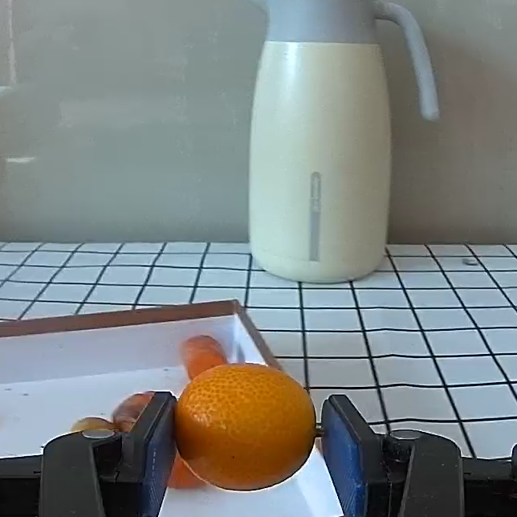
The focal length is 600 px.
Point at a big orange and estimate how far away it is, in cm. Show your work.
Location: (245, 426)
Endpoints: (246, 364), (246, 490)
Size in the image = 490 − 364 = 126 px
Physical size ≈ 3.0 cm
Distance = focal length × physical size ÷ size in the image = 600 × 3.0 ÷ 126 = 14.3 cm
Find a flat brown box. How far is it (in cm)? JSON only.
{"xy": [12, 330], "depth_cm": 37.4}
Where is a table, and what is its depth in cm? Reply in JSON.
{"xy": [494, 336], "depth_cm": 44.8}
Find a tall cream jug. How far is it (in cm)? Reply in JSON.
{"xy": [321, 144], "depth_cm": 50.0}
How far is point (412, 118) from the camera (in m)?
0.62
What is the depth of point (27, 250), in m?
0.63
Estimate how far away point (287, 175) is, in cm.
51.5
